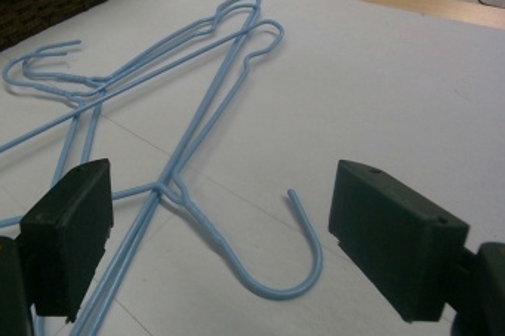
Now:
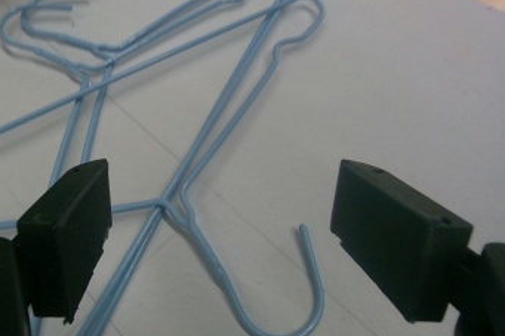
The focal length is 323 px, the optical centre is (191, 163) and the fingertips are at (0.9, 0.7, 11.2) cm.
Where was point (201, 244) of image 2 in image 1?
[198, 216]
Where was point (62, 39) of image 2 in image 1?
[60, 76]
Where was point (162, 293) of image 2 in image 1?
[164, 268]
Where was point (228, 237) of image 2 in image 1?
[223, 210]
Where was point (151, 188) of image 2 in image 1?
[147, 177]
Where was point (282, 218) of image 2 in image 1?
[271, 190]
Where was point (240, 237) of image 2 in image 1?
[234, 209]
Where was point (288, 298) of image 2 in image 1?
[287, 256]
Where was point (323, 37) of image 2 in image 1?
[287, 50]
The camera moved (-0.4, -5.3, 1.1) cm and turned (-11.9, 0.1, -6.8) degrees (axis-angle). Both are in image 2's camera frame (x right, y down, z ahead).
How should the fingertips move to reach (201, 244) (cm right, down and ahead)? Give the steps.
In image 1: (198, 216)
Lens distortion: small
Without the rotation = (198, 216) rotated by (11.9, -0.1, 6.8) degrees = (195, 149)
Shift in y = 149 − 244 = -95 px
Pixels from centre = 149 − 163 = -14 px
Depth = (focal length × move down − pixels from centre × move ahead) ÷ shift = (323 × (-5.3) − (-14) × 1.1) ÷ (-95) = (-1711.9 − (-15.4)) ÷ (-95) = -1696.5 ÷ (-95) = 17.9 cm
Right of the camera = (x − centre x) × depth ÷ focal length = (201 − 191) × 17.9 ÷ 323 = 0.6 cm
Down from the camera = (y − centre y) × depth ÷ focal length = (244 − 163) × 17.9 ÷ 323 = 4.5 cm
From the fingertips = (right, down, depth) − fingertips = (0.6, 4.5, 17.9) − (0.9, 0.7, 11.2) = (-0.3, 3.8, 6.7) cm
Between the fingers? no
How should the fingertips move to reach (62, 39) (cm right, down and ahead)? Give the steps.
In image 1: (60, 76)
Lens distortion: small
Without the rotation = (60, 76) rotated by (11.9, -0.1, 6.8) degrees = (64, -18)
Shift in y = -18 − 39 = -57 px
Pixels from centre = -18 − 163 = -181 px
Depth = (focal length × move down − pixels from centre × move ahead) ÷ shift = (323 × (-5.3) − (-181) × 1.1) ÷ (-57) = (-1711.9 − (-199.1)) ÷ (-57) = -1512.8 ÷ (-57) = 26.5 cm
Right of the camera ≈ -10.7 cm
Down from the camera ≈ -10.3 cm
From the fingertips = (right, down, depth) − fingertips = (-10.7, -10.3, 26.5) − (0.9, 0.7, 11.2) = (-11.6, -11.0, 15.3) cm
Between the fingers? no
